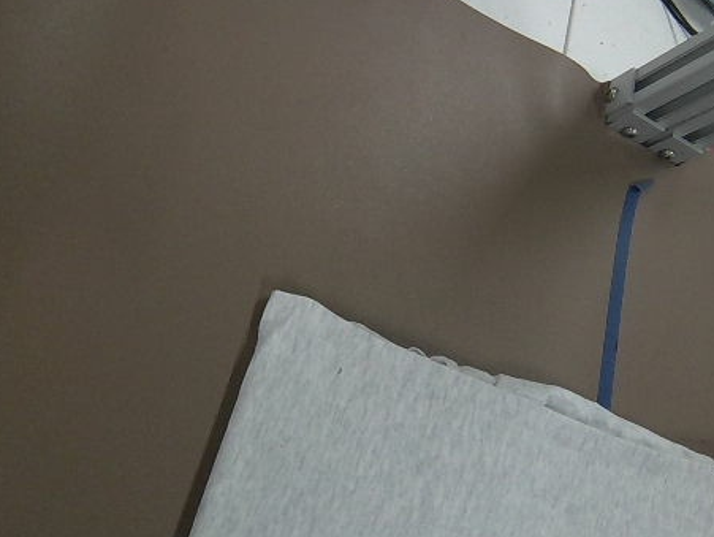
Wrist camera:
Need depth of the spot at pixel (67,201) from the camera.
30.1 cm
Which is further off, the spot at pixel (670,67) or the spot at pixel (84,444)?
The spot at pixel (670,67)
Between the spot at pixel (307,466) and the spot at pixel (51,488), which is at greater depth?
The spot at pixel (307,466)
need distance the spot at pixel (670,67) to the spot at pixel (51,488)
37.0 cm
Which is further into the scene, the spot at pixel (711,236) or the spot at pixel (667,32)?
The spot at pixel (667,32)
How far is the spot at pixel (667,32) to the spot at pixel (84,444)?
61.5 cm
